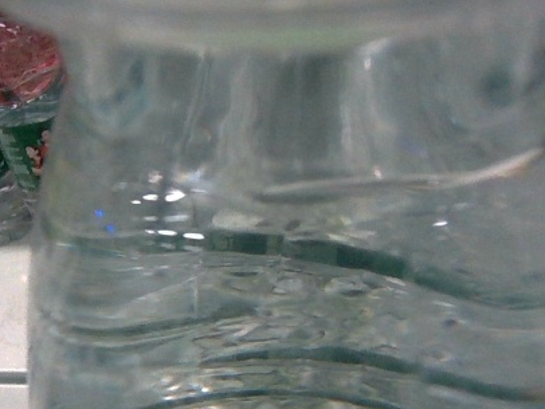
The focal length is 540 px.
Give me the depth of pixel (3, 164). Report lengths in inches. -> 15.0 in
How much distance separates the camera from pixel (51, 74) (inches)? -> 12.8 in
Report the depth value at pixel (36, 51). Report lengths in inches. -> 12.4 in
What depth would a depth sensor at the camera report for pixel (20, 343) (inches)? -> 13.5 in
